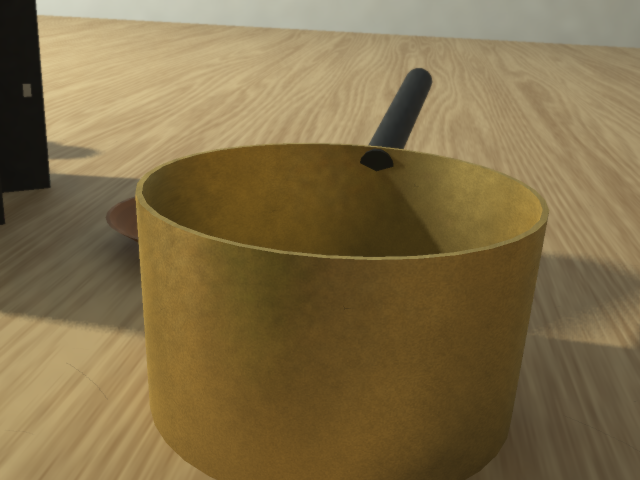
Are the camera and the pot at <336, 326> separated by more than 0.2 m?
yes
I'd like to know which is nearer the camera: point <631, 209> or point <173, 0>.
Point <631, 209>, it seems.
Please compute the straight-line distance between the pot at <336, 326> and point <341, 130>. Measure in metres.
roughly 0.818 m
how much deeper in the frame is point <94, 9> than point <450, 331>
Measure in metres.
My estimate is 2.645 m.
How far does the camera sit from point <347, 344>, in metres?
It's about 0.295 m away.
